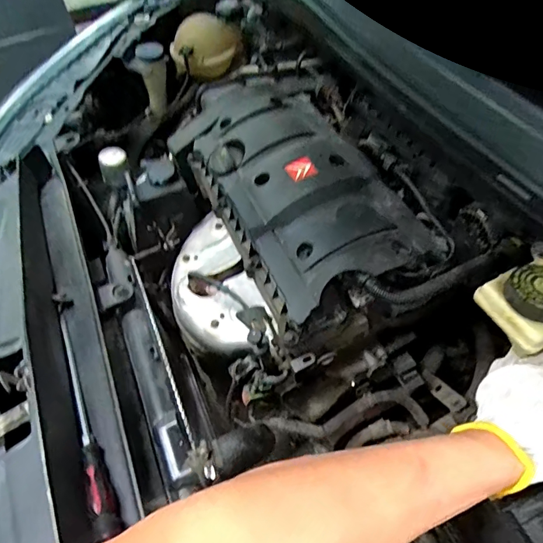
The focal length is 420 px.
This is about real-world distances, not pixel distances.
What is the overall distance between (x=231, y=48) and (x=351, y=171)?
0.524m

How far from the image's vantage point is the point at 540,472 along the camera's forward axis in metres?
0.298

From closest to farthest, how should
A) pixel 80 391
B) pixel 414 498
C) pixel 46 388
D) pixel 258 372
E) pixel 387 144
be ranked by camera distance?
1. pixel 414 498
2. pixel 46 388
3. pixel 80 391
4. pixel 258 372
5. pixel 387 144

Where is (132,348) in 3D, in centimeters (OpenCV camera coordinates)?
(-19.0, 10.5, 57.5)

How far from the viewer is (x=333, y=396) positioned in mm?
618

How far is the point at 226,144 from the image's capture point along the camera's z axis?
0.657 m

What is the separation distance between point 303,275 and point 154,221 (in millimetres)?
333

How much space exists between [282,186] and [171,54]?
0.572m

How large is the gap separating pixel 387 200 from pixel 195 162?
1.096 ft

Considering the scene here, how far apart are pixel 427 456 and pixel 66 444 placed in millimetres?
336

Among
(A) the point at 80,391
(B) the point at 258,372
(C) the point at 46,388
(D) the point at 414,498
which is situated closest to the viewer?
(D) the point at 414,498

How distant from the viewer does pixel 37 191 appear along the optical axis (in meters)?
0.700

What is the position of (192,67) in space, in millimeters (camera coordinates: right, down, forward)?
(-168, -432, 890)

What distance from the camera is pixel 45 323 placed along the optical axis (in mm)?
515

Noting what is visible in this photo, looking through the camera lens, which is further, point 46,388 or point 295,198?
point 295,198

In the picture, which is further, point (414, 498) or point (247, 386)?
point (247, 386)

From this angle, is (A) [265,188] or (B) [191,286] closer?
(A) [265,188]

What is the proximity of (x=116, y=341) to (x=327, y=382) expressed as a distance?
0.307 metres

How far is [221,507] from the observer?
25.2 centimetres

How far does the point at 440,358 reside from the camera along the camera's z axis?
63.7 cm

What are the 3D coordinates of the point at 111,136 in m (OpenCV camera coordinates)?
(-0.359, -0.303, 0.945)

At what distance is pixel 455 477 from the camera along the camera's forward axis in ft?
0.942

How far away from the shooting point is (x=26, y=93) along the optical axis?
82.7 centimetres
